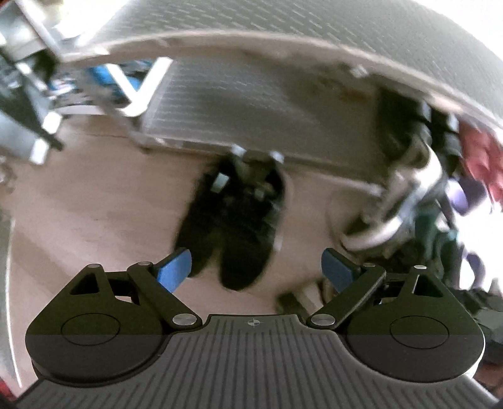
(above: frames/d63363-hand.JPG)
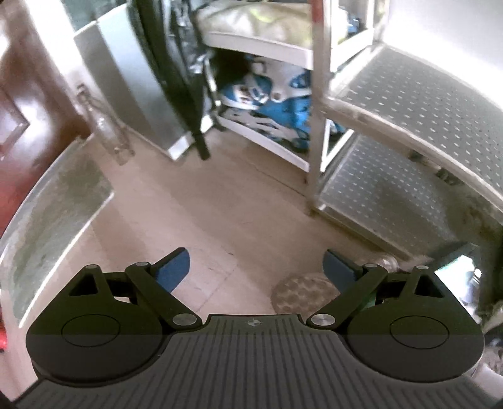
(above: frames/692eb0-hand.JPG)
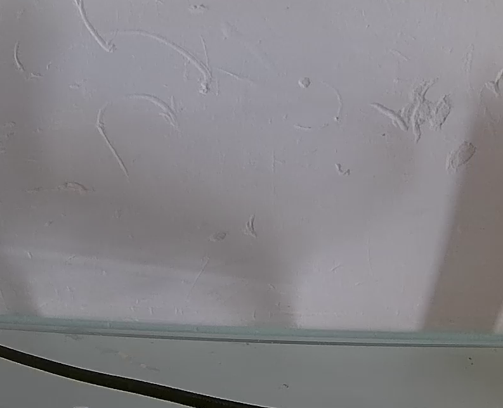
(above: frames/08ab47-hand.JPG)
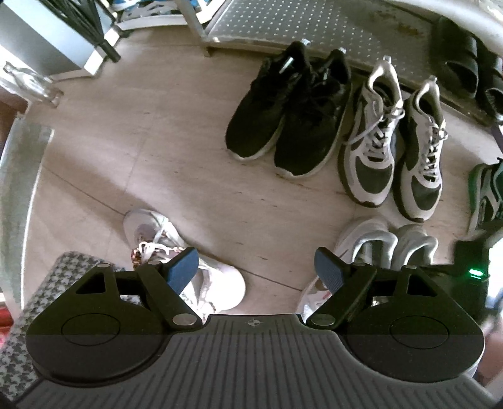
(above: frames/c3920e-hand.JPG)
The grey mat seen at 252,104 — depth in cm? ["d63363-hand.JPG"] 47.5 centimeters
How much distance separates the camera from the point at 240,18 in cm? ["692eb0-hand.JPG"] 32.2 centimeters
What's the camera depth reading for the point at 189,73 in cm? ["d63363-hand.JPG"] 50.2 centimeters
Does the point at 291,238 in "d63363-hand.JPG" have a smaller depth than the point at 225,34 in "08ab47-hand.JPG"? No
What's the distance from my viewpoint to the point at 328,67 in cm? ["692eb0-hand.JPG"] 22.6 centimeters
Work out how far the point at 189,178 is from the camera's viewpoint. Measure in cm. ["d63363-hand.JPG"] 48.4 centimeters
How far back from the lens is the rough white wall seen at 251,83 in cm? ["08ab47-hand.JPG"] 34.0 centimeters
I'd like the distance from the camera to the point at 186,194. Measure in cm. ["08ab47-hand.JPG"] 37.5 centimeters
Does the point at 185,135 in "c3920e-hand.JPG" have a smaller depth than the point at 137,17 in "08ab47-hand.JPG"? No
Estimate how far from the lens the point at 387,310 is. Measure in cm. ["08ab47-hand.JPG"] 42.8 centimeters
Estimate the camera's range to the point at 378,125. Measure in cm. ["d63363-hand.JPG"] 45.2 centimeters
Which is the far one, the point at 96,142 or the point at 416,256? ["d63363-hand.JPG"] The point at 96,142
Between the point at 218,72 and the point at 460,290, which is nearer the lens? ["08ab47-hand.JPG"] The point at 218,72
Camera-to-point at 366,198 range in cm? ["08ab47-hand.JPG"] 38.0 centimeters
